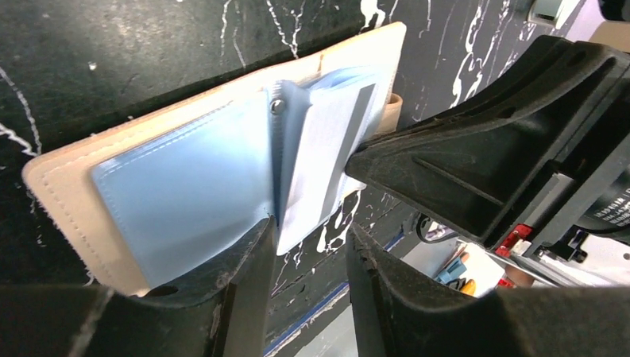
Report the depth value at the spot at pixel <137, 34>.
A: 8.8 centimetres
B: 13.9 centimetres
A
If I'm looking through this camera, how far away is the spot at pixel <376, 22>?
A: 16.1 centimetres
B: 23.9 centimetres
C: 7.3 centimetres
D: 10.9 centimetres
A
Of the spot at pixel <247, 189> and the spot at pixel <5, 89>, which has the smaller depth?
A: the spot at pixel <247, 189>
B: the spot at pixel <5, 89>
B
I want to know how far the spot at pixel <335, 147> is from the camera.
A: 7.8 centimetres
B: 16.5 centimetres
B
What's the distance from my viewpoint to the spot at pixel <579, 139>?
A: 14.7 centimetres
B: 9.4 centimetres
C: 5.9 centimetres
A
